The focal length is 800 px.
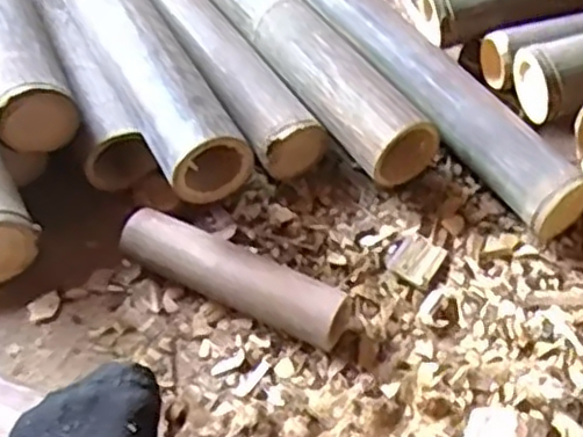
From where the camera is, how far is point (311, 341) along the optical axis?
673mm

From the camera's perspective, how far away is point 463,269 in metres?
0.734

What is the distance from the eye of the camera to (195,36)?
2.805 feet

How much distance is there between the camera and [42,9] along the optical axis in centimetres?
88.9

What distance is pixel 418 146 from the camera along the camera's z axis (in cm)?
77.2

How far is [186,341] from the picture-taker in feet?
2.383

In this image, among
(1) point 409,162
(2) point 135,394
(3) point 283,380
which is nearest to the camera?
(2) point 135,394

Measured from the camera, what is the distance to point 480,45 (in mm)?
843

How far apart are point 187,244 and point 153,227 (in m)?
0.040

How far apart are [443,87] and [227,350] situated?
1.068 ft

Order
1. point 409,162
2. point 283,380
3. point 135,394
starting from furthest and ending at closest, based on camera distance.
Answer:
1. point 409,162
2. point 283,380
3. point 135,394

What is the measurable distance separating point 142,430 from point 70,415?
0.052 m

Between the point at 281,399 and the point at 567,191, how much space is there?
1.018 ft

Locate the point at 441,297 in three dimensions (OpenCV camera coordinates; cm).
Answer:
(13.7, 7.2, 71.6)

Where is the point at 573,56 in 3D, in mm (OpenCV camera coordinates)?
(259, -150, 716)

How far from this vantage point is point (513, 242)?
29.27 inches

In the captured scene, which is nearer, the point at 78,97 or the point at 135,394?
the point at 135,394

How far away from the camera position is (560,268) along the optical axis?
2.371ft

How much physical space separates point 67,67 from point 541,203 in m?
0.480

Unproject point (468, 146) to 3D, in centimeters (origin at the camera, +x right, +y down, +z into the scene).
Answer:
(16.8, -6.8, 74.5)

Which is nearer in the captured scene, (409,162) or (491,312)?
(491,312)

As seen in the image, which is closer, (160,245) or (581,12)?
(160,245)

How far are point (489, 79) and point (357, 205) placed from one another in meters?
0.197
